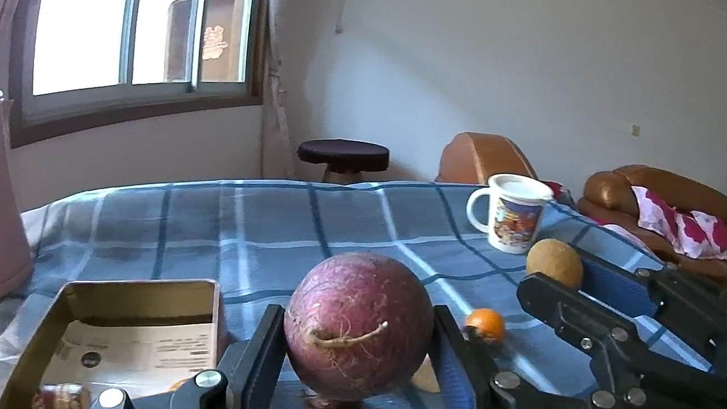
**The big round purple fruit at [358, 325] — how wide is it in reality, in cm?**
4.6 cm

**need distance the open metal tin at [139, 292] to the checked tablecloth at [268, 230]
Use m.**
0.208 m

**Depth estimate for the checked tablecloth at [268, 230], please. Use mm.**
431 mm

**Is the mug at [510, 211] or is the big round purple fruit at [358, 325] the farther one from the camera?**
the mug

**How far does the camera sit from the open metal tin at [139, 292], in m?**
0.241 m

